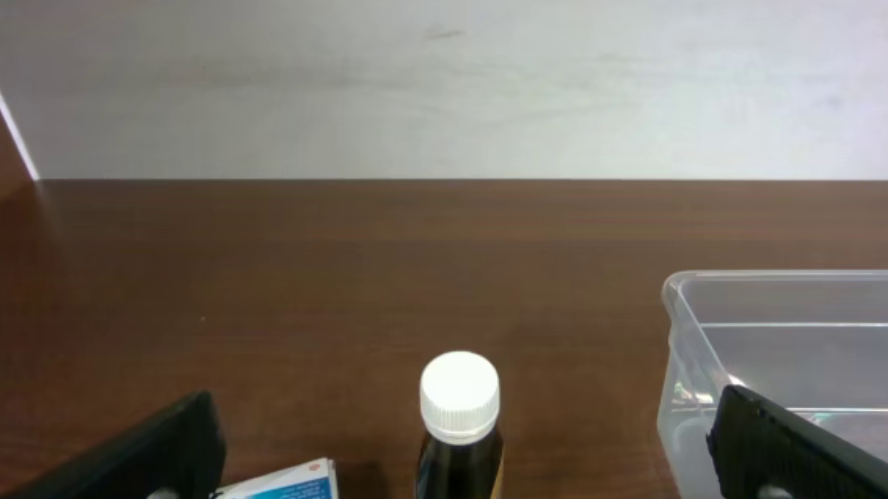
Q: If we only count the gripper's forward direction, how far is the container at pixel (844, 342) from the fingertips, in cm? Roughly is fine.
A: 16 cm
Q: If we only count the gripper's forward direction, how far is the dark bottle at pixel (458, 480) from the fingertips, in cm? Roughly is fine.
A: 6 cm
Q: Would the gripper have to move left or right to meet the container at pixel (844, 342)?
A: right
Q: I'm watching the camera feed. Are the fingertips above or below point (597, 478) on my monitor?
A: above
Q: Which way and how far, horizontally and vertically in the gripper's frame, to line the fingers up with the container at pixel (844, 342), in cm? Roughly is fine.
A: 21 cm right, 11 cm down
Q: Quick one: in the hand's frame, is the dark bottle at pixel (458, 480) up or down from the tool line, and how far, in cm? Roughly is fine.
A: 9 cm down
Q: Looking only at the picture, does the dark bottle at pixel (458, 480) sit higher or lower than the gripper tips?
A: lower
